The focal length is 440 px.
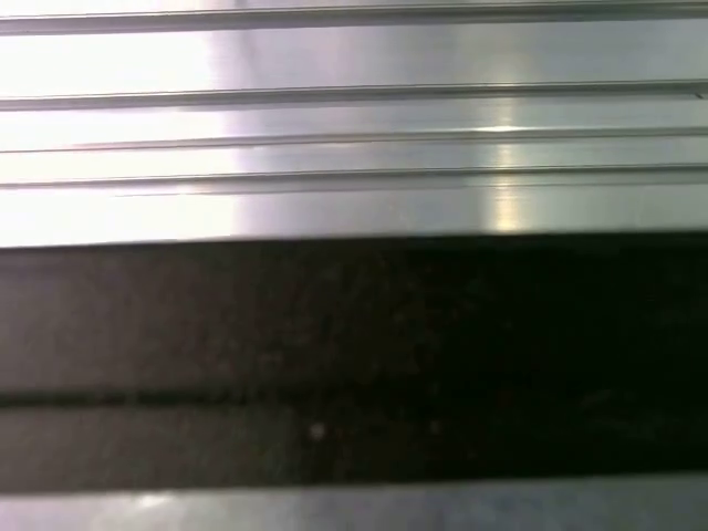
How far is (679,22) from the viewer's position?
7.94 inches

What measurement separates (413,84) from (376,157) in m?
0.039

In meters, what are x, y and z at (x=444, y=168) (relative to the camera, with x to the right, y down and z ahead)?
(0.040, -0.046, 0.196)

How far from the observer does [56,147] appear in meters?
0.200

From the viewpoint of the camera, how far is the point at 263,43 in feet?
0.666

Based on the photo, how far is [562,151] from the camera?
197mm

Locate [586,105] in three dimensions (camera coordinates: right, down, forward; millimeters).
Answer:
(107, -76, 199)

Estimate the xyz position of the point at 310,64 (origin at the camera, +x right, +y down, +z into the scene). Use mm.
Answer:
(-21, -96, 202)

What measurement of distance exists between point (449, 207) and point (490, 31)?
8.7 cm

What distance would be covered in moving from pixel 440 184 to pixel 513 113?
0.155 ft

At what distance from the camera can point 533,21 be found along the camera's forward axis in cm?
20.3

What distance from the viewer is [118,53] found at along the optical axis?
20.3 centimetres

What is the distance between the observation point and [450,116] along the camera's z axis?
0.654ft

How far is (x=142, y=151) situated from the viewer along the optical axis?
0.657ft

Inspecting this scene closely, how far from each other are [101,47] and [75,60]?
0.044ft

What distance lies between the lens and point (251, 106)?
201 millimetres

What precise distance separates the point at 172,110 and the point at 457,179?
135mm
